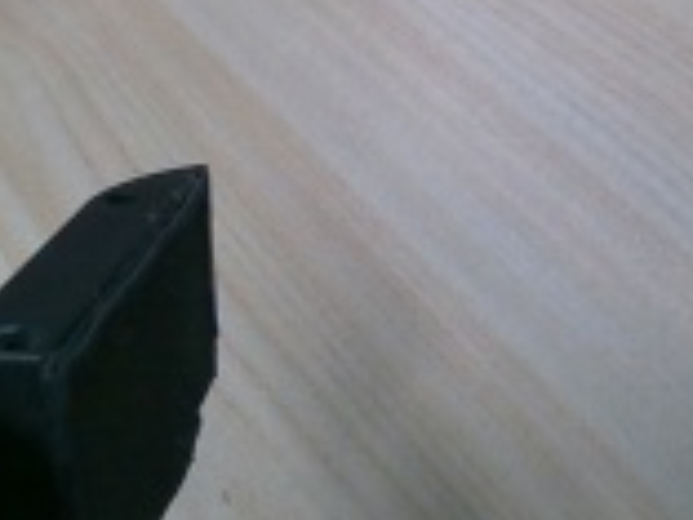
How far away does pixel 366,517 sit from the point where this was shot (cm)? 12.6
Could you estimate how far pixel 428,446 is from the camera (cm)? 12.8
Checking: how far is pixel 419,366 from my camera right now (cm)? 13.4
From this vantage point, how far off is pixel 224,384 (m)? 0.139
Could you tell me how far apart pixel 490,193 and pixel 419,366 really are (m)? 0.029
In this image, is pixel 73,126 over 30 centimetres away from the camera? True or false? false
